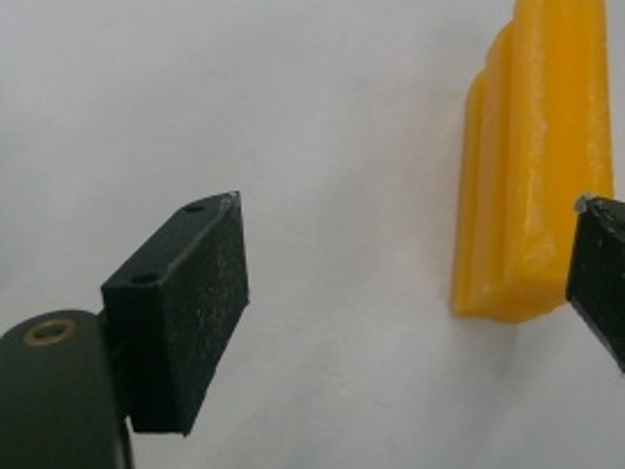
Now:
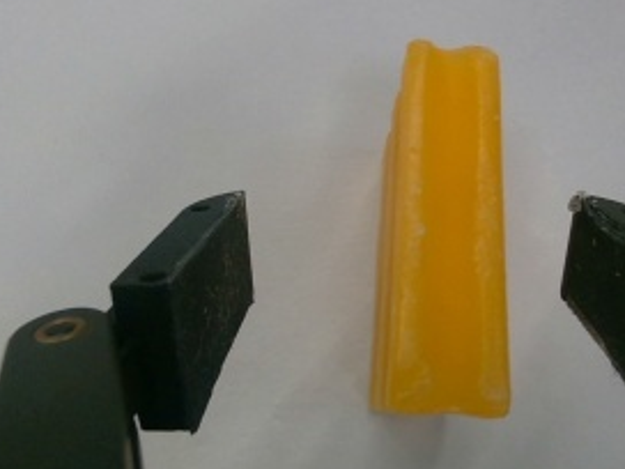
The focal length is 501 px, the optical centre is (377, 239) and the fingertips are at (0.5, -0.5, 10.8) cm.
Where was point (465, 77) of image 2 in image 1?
[577, 9]
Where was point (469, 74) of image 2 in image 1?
[581, 7]
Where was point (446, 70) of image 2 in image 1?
[561, 4]
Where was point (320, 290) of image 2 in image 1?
[406, 208]
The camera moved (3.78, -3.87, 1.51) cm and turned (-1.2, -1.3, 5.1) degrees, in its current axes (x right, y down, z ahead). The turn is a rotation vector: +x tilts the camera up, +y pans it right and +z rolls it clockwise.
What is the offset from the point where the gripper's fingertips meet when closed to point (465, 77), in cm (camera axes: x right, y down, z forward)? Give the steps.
Same point in image 1: (577, 9)
Lens distortion: small
Without the rotation = (577, 9) rotated by (1.2, 1.3, -5.1) degrees = (570, -24)
Shift in x = 570 - 465 = 105 px
Pixels from centre = 570 - 377 = 193 px
Depth = (focal length * move right - pixels from centre * move ahead) / shift = (501 * 3.78 - 193 * 1.51) / 105 = (1893.78 - 291.43) / 105 = 1602.35 / 105 = 15.3 cm
Right of the camera = (x - centre x) * depth / focal length = (465 - 377) * 15.3 / 501 = 2.7 cm
Down from the camera = (y - centre y) * depth / focal length = (77 - 239) * 15.3 / 501 = -4.9 cm
Offset = (right, down, depth) - fingertips = (2.7, -4.9, 15.3) - (0.5, -0.5, 10.8) = (2.2, -4.4, 4.5) cm
Between the fingers? no
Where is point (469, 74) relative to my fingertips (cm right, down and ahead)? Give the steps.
Same point in image 1: (581, 7)
Lens distortion: small
Without the rotation = (581, 7) rotated by (1.2, 1.3, -5.1) degrees = (574, -26)
Shift in x = 574 - 469 = 105 px
Pixels from centre = 574 - 377 = 197 px
Depth = (focal length * move right - pixels from centre * move ahead) / shift = (501 * 3.78 - 197 * 1.51) / 105 = (1893.78 - 297.47) / 105 = 1596.31 / 105 = 15.2 cm
Right of the camera = (x - centre x) * depth / focal length = (469 - 377) * 15.2 / 501 = 2.8 cm
Down from the camera = (y - centre y) * depth / focal length = (74 - 239) * 15.2 / 501 = -5.0 cm
Offset = (right, down, depth) - fingertips = (2.8, -5.0, 15.2) - (0.5, -0.5, 10.8) = (2.3, -4.5, 4.4) cm
Between the fingers? no
